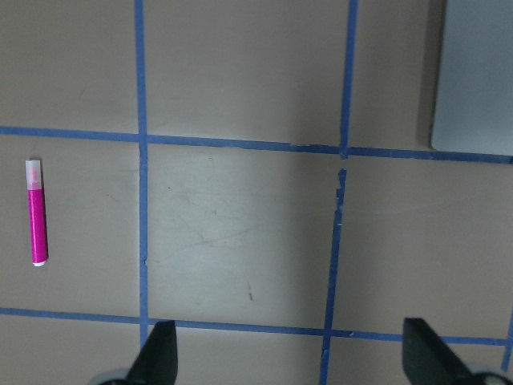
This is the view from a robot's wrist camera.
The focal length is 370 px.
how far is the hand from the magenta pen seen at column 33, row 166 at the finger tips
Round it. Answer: Around 39cm, I'd say.
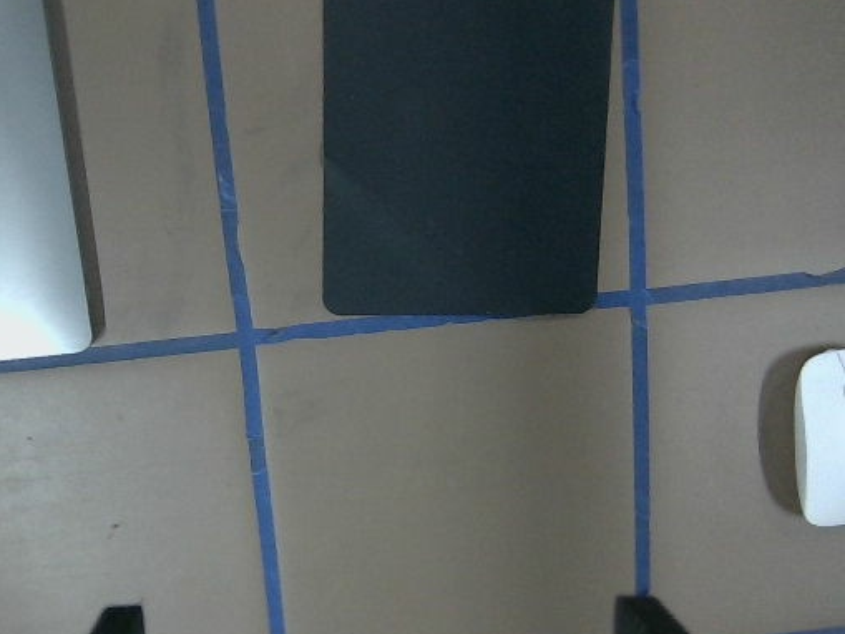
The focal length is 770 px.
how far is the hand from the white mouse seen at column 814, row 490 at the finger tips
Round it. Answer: Around 44cm, I'd say.
